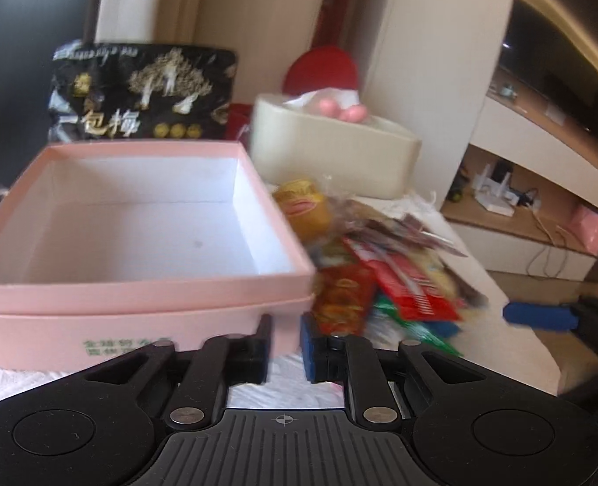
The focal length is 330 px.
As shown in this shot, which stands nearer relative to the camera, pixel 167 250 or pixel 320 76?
pixel 167 250

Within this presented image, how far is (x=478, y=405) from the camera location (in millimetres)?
59

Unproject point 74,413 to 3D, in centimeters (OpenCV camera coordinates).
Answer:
(-4.7, 3.7, 5.0)

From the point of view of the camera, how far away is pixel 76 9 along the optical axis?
31.6 centimetres

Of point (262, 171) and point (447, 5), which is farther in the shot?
point (447, 5)

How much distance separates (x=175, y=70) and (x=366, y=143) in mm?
258

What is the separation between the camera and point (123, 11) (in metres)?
0.328

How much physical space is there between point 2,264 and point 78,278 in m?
0.062

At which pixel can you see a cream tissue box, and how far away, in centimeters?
[334,149], 40.3 centimeters

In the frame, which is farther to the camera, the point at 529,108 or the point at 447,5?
the point at 529,108

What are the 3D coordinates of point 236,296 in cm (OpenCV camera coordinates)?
(-2.8, 2.4, 14.6)

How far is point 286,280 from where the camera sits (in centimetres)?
15.4

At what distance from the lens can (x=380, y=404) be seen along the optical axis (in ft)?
0.211

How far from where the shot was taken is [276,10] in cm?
66.0

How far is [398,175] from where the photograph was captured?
45.2cm

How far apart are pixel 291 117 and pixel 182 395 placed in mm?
358

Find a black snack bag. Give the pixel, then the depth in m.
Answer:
[142,96], 0.333 m

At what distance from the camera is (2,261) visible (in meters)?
0.149

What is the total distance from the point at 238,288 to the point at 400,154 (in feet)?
1.188
